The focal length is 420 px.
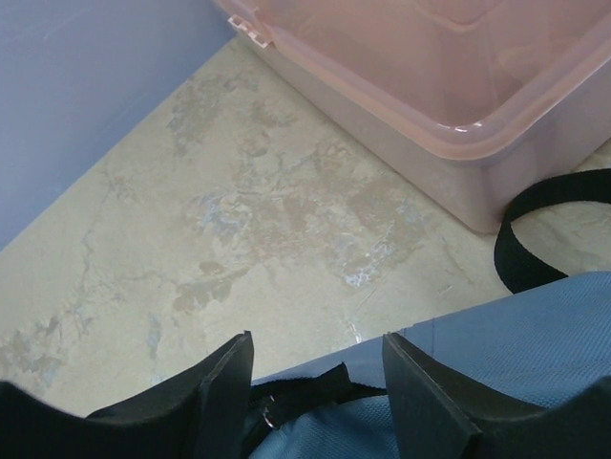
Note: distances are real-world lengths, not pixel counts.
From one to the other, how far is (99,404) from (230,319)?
0.133 meters

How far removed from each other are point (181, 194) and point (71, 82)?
21.1 cm

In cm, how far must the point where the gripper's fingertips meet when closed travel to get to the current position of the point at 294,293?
16.2

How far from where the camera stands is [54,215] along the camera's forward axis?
1.688ft

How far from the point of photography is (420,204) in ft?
0.970

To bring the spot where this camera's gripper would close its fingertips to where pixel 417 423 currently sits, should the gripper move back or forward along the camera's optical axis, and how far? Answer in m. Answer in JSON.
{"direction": "back", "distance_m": 0.058}

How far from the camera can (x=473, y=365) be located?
154 millimetres

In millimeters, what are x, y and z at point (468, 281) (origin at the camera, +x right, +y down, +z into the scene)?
(102, 33, 254)

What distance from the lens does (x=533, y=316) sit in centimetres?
16.3

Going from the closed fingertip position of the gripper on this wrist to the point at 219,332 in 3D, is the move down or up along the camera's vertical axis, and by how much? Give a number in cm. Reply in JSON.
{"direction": "down", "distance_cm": 4.1}

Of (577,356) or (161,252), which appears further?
(161,252)

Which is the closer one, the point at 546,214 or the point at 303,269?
the point at 546,214

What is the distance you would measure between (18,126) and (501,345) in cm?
54.9

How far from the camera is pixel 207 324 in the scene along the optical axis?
0.330 m

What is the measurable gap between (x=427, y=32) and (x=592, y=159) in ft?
0.604

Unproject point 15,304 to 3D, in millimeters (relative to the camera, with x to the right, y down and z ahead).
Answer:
(-316, 82, 461)

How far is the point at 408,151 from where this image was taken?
232mm

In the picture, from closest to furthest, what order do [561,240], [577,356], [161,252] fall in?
[577,356] → [561,240] → [161,252]

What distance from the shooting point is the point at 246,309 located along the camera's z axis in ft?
1.050

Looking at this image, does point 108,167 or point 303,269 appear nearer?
point 303,269

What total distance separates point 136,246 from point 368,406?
0.324 m

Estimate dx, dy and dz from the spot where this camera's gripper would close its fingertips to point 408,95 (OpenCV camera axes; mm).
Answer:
(39, -95, 29)

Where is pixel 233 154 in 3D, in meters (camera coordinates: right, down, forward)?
(-0.071, -0.075, 0.418)

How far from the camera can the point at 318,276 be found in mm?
305

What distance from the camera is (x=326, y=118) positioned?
38.3 cm

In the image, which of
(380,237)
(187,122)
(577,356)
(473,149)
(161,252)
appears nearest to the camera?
(577,356)

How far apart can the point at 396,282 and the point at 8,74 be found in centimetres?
46.9
